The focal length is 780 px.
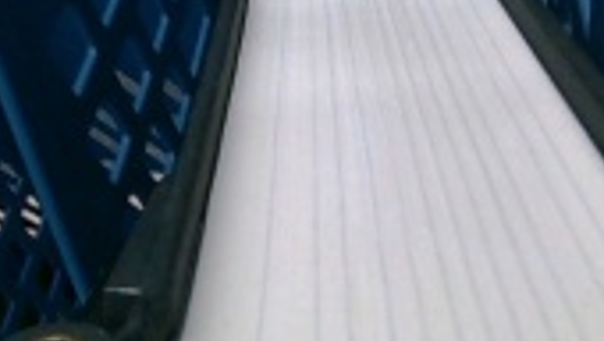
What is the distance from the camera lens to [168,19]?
0.168 meters

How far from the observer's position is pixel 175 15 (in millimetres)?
173

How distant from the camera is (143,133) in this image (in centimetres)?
15.0

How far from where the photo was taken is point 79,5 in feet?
0.426

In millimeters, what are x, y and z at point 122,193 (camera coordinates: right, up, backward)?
(-31, -4, -133)

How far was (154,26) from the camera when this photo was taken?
0.532ft

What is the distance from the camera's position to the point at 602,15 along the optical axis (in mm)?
99

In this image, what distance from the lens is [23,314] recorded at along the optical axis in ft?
0.825

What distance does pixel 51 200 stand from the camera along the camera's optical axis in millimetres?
117

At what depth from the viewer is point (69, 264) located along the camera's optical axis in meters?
0.112
